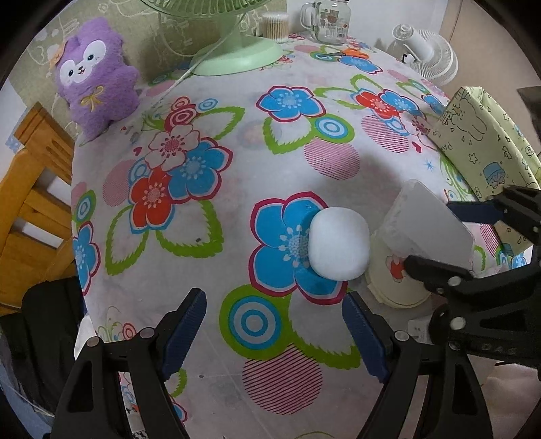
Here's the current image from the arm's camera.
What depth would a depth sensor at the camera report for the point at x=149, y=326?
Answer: 0.138 m
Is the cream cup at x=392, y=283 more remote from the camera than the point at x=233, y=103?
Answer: no
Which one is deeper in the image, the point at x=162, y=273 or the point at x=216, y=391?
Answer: the point at x=162, y=273
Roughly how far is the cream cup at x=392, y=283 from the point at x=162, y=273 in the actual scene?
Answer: 0.183 m
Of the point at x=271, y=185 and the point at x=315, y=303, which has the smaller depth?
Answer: the point at x=315, y=303
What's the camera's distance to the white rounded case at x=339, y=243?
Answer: 0.138 m
